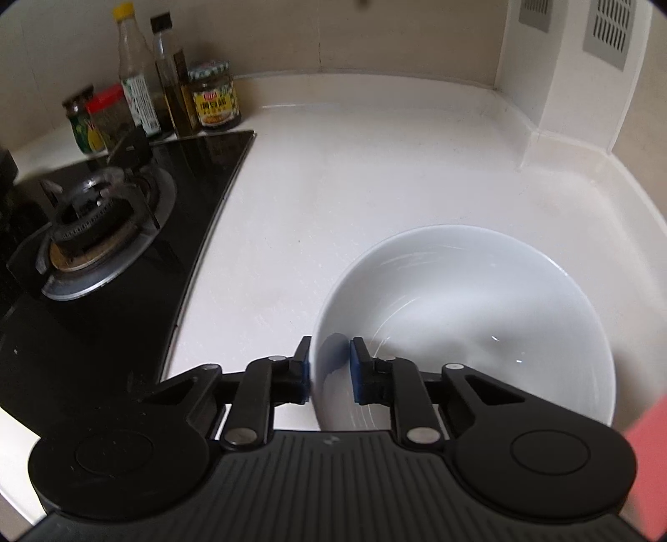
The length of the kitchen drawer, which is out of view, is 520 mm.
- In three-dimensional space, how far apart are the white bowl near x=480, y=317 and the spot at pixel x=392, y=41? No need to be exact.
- ~0.40 m.
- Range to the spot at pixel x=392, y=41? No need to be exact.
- ~0.35 m.
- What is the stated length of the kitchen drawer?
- 520 mm
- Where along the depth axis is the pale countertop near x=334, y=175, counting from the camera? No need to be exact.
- ~0.32 m.
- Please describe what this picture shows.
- A black gripper with its fingers on either side of a white bowl's rim is seen over a pale kitchen countertop, with a black gas hob and several bottles and jars to the left.
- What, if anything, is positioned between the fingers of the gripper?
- The rim of a white bowl
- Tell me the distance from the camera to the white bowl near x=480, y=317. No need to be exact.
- ~0.18 m.
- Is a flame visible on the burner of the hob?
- No, there is no flame.
